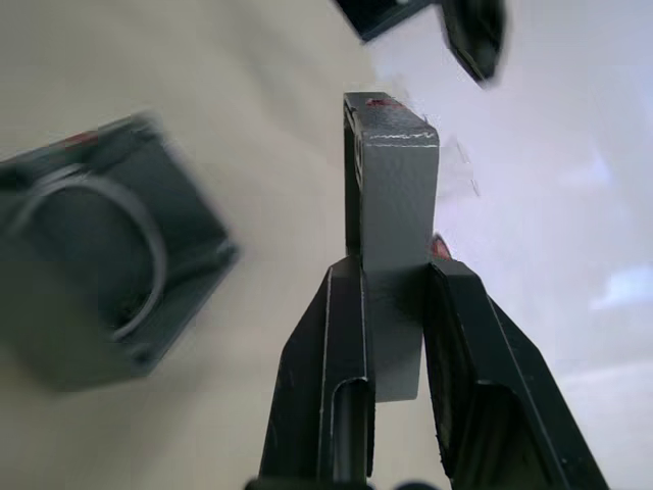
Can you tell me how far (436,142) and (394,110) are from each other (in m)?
0.03

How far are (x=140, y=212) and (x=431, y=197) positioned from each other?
0.423ft

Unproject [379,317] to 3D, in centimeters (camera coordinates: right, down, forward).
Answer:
(1.2, 1.7, 9.0)

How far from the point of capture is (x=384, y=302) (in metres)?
0.09

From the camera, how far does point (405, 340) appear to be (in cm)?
9.2

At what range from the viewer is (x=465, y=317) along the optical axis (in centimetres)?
6.8

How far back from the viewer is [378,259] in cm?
8.6

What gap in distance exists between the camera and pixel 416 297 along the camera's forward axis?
89mm

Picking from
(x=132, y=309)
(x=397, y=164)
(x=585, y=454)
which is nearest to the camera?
(x=585, y=454)

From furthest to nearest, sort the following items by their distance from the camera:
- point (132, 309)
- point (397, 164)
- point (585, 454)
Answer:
1. point (132, 309)
2. point (397, 164)
3. point (585, 454)

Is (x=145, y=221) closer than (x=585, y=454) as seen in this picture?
No

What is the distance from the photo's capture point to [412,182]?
0.08 m

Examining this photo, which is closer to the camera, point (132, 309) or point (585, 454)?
point (585, 454)

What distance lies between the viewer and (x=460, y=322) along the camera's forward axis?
0.07 meters

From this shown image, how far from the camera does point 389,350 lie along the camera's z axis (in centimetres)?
9.3

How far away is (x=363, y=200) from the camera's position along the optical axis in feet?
0.27

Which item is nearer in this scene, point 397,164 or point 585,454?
point 585,454

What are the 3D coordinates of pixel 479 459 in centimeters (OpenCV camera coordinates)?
(2.5, 3.5, 6.4)

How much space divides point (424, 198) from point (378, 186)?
0.01 metres

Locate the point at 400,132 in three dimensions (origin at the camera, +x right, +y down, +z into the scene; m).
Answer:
(0.015, -0.022, 0.080)

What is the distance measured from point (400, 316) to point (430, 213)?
0.02m

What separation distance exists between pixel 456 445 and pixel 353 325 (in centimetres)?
2.6

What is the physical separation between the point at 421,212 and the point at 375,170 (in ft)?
0.04
